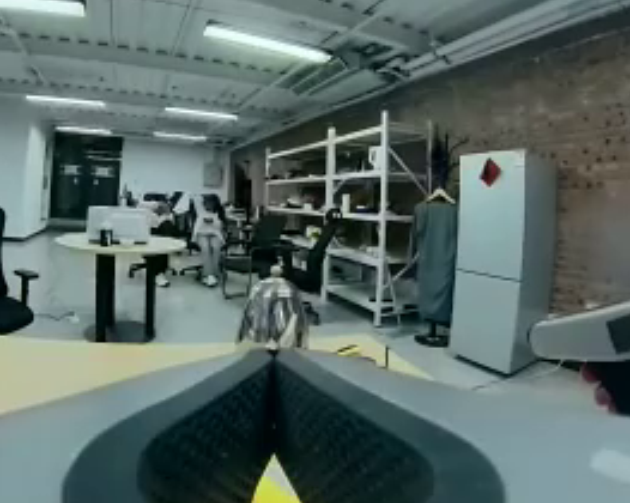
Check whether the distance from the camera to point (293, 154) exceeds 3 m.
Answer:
yes
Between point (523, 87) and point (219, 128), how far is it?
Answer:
3.98 m
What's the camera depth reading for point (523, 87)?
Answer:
2.61 m
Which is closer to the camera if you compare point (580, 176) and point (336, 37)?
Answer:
point (580, 176)
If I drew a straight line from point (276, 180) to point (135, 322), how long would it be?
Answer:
2.66 m
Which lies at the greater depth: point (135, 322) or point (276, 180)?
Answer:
point (276, 180)
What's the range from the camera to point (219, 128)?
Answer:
4.96 m
